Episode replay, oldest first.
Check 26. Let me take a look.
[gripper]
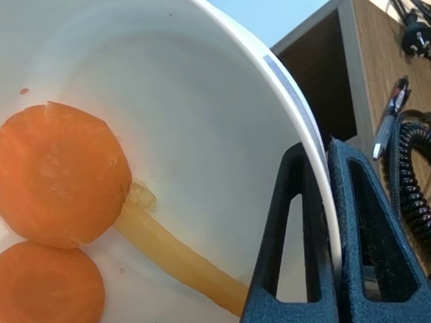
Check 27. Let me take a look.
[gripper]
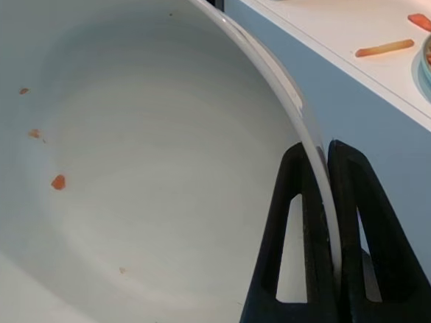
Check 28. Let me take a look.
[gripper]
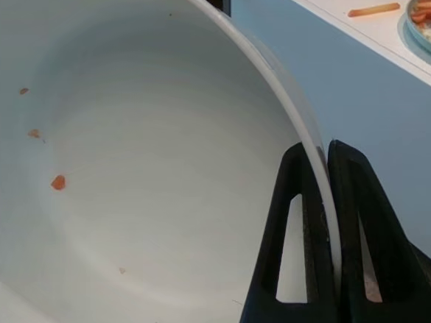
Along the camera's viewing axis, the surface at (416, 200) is 73 cm out.
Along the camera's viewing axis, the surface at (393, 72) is 64 cm out.
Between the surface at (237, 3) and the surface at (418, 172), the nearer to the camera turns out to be the surface at (418, 172).
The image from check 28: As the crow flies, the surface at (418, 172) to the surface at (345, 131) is 15 cm.
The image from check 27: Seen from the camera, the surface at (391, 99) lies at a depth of 57 cm.
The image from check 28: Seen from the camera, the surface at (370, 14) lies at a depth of 71 cm.
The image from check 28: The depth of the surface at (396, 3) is 73 cm.
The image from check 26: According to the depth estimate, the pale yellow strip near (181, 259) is 17 cm from the camera.
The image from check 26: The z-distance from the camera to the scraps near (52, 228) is 16 cm.
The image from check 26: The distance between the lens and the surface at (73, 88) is 16 cm.
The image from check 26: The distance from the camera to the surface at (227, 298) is 16 cm.
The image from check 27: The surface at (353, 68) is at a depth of 61 cm.
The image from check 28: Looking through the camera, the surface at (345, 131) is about 79 cm away.
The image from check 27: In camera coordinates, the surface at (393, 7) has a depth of 70 cm.
